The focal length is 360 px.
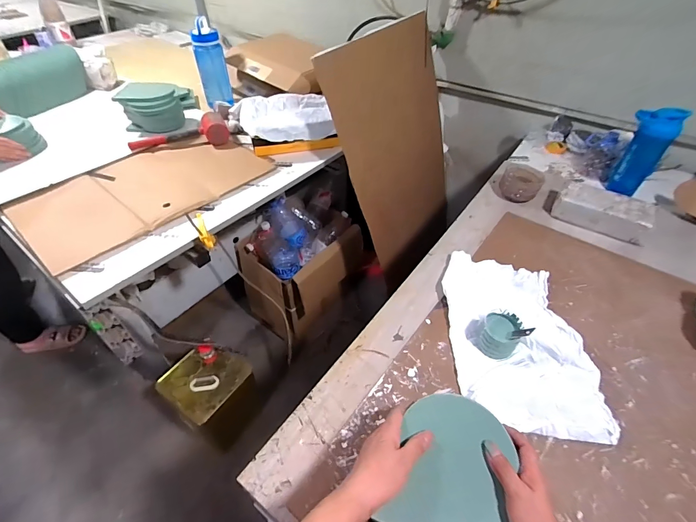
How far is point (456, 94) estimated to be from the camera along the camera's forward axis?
4.770 feet

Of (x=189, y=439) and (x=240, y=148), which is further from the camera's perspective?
(x=189, y=439)

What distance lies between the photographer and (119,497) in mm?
1242

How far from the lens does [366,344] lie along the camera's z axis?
655mm

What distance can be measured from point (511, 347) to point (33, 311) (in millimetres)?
1998

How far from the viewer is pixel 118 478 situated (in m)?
1.280

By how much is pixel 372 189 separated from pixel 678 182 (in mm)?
895

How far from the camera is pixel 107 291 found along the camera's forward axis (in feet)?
2.580

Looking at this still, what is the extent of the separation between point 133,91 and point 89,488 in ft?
4.531

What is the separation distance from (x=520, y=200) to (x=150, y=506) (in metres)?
1.541

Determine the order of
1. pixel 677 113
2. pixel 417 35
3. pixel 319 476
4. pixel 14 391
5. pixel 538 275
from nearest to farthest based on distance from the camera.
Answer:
pixel 319 476, pixel 538 275, pixel 677 113, pixel 417 35, pixel 14 391

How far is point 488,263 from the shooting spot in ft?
2.546

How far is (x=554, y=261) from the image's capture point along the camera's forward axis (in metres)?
0.783

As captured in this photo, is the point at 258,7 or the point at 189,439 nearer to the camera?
the point at 189,439

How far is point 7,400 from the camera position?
1.505 meters

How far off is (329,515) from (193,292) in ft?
4.102

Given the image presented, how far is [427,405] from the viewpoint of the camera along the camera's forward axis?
464mm

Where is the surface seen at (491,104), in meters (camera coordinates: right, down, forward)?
(0.549, -0.601, 1.370)

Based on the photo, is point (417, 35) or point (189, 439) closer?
point (417, 35)

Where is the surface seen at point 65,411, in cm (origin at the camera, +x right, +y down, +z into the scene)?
(-114.1, 61.0, 144.3)

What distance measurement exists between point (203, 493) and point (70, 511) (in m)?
0.450

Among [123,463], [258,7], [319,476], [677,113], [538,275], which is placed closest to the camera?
[319,476]

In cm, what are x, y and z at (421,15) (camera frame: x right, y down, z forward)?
(23.9, -80.1, 116.6)
